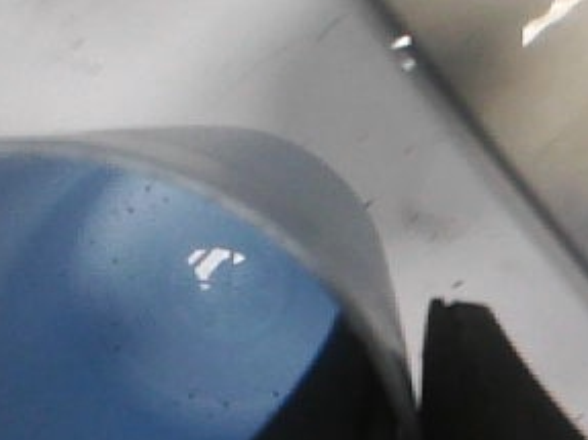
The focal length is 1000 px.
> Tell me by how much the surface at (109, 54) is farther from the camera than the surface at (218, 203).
Approximately 56 mm
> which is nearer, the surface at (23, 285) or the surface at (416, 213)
The surface at (23, 285)
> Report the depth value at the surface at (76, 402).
Approximately 177 mm
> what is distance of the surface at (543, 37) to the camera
Approximately 198 mm
